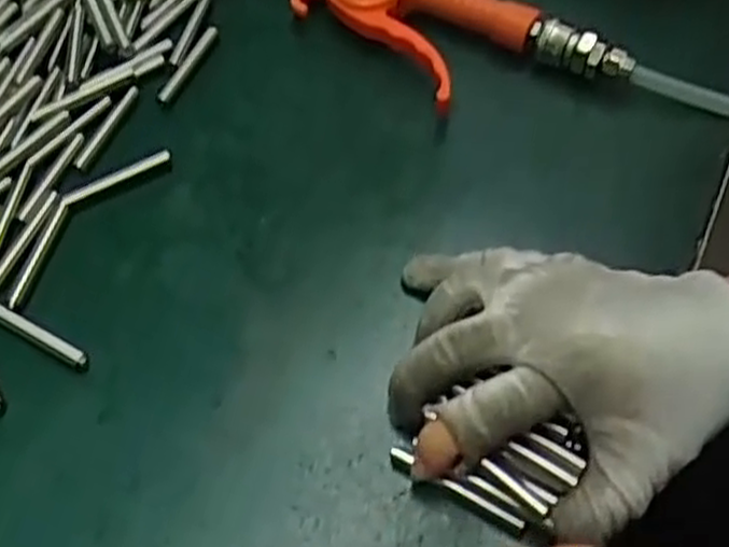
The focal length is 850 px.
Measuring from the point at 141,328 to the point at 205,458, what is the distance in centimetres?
7.2

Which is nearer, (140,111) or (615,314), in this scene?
(615,314)

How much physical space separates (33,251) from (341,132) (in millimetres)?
169

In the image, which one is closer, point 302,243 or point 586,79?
point 302,243

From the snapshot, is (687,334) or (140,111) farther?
(140,111)

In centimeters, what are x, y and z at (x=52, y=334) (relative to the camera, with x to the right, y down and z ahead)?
(-13.9, 2.7, 37.3)

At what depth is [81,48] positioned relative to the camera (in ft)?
1.543

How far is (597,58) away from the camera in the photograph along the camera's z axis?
0.448 m

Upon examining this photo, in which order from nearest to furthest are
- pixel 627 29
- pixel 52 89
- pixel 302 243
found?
pixel 302 243, pixel 52 89, pixel 627 29

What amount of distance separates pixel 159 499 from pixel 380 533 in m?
0.090

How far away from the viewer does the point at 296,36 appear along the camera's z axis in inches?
18.80

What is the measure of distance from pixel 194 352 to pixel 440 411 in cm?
11.8

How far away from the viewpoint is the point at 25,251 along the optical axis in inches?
15.85

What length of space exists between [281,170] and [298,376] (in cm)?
12.8

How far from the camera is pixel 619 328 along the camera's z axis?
313 mm

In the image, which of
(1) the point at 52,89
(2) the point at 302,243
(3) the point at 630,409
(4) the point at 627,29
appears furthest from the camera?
(4) the point at 627,29

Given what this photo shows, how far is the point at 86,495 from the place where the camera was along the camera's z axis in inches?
13.26

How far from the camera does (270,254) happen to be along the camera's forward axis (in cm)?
40.5

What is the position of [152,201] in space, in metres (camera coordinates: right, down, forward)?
(-0.106, -0.036, 0.425)

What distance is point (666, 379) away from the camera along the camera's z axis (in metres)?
0.306

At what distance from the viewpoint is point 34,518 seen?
0.331 meters

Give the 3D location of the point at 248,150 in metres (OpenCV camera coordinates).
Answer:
(-0.061, -0.064, 0.447)

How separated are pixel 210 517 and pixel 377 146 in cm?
21.5
